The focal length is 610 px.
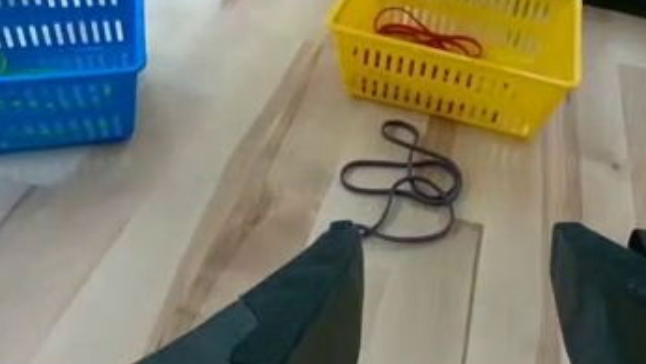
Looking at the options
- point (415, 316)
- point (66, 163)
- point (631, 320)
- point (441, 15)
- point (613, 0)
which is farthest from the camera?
point (613, 0)

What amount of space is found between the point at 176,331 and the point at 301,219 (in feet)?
0.269

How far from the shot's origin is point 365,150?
0.358 m

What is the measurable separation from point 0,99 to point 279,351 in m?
0.291

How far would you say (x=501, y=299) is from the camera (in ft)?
0.956

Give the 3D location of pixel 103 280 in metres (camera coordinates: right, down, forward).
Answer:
(-0.098, 0.044, 0.293)

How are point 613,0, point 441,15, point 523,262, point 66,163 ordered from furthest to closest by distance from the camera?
1. point 613,0
2. point 441,15
3. point 66,163
4. point 523,262

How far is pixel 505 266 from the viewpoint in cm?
30.5

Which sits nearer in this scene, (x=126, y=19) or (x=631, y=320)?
(x=631, y=320)

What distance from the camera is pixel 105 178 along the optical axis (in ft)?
1.101

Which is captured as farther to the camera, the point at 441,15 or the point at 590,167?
the point at 441,15

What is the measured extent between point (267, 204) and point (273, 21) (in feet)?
0.575

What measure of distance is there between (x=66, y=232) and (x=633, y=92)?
37.2cm

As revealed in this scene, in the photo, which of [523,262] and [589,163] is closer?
[523,262]

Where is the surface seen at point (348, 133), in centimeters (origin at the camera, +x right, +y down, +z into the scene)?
(1.6, -3.0, 36.7)

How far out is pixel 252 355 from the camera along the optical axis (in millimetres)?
64

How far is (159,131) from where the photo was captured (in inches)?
14.20

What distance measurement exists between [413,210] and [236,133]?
114mm

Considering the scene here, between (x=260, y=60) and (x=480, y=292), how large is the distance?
0.710 ft

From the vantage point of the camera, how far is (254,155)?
0.351 metres

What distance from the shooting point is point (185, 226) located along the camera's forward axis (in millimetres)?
315

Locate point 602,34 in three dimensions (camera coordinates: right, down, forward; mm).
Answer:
(228, -120, 463)

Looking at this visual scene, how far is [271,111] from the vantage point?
37.8 centimetres
